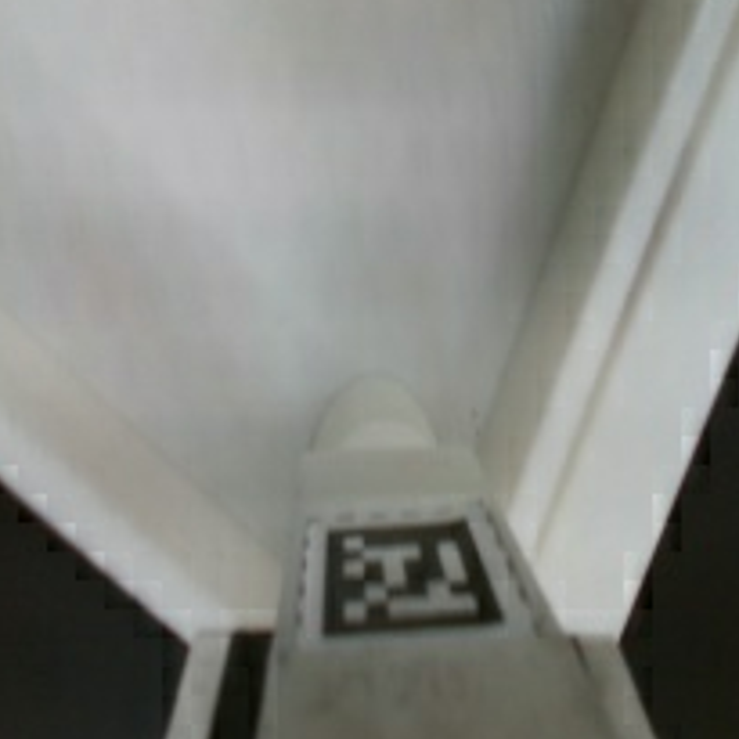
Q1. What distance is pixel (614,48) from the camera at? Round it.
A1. 0.13 meters

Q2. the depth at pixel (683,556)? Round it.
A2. 0.14 meters

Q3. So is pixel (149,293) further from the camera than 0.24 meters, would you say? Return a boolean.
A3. false

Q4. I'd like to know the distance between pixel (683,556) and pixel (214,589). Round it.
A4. 0.11 meters

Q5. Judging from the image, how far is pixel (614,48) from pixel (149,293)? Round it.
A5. 0.11 meters

